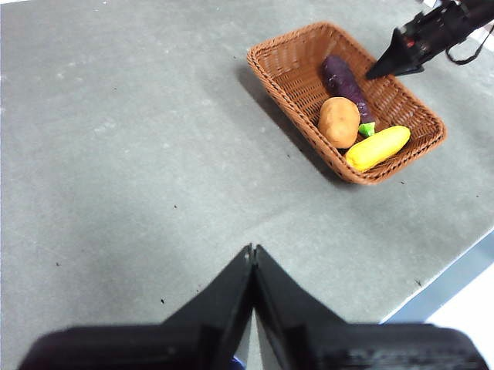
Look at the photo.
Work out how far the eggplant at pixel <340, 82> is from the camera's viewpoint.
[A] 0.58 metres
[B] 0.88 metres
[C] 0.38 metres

[A]

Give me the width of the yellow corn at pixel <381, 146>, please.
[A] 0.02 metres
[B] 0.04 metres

[B]

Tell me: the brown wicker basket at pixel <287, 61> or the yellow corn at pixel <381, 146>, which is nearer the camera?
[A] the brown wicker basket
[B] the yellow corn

[B]

